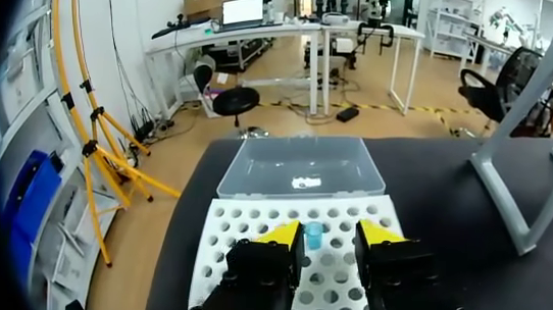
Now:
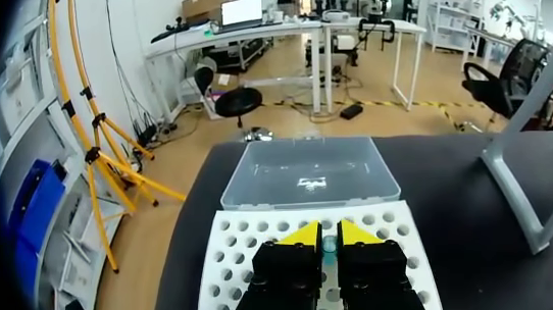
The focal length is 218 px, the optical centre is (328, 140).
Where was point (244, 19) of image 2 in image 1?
[244, 19]
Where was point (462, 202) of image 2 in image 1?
[449, 202]
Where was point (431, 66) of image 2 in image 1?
[428, 72]
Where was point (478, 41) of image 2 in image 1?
[476, 48]
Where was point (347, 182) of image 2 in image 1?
[336, 177]
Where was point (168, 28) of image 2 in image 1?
[169, 24]
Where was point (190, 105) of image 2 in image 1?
[188, 103]
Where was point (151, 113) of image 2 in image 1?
[149, 109]
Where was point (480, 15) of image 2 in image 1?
[479, 23]
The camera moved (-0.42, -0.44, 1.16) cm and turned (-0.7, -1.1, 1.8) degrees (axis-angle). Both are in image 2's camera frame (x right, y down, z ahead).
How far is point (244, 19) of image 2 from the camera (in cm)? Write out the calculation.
Same point in image 1: (244, 19)
Lens distortion: too large to triangulate
Depth ≈ 147.3 cm
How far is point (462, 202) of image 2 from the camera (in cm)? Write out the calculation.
Same point in image 1: (449, 202)
Lens distortion: too large to triangulate
Depth ≈ 20.3 cm
